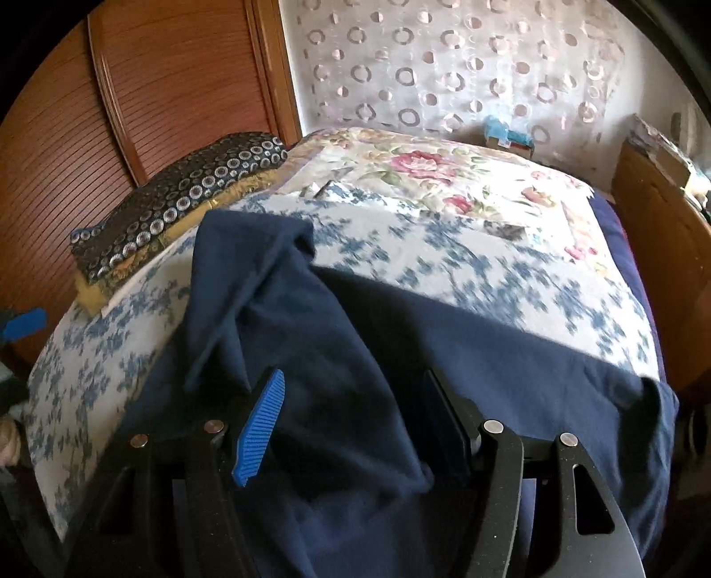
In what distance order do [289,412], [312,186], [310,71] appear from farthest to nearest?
[310,71] > [312,186] > [289,412]

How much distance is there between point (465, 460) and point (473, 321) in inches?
3.35

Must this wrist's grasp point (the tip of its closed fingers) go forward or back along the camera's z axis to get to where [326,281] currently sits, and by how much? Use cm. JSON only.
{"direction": "forward", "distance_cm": 2.3}

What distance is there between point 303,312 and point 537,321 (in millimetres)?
138

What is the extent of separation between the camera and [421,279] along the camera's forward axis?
0.169 metres

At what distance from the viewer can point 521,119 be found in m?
1.185

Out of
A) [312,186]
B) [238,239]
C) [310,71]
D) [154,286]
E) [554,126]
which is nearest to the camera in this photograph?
[238,239]

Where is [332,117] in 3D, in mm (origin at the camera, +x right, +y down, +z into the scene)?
(-149, -1369, 1692)

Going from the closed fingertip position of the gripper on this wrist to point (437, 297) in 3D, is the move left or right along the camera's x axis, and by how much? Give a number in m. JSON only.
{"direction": "right", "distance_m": 0.049}

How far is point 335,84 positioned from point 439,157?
119.9cm

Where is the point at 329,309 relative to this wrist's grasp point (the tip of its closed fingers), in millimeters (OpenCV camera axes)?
(-13, -34, 7)

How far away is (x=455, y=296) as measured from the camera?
0.520 feet

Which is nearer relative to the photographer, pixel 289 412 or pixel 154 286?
pixel 289 412

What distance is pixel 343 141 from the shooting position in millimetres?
1041

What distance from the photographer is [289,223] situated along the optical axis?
0.537 feet

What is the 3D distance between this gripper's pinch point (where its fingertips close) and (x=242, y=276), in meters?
0.080

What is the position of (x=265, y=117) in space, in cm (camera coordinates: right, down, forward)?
(-37.8, -80.9, 95.2)

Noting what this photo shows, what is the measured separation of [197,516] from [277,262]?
0.442 ft

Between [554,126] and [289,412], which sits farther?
[554,126]

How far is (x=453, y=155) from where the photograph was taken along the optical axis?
3.087ft

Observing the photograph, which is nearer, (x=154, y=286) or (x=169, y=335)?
(x=169, y=335)

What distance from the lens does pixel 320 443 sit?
99 millimetres

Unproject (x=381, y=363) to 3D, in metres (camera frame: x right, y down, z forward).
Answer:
(0.013, 0.027, 0.124)

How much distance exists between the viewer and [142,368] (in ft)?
0.471

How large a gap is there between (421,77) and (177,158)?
4.909 feet

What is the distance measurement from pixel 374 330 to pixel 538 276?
128 millimetres

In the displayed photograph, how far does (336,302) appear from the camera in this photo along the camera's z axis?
5.48 inches
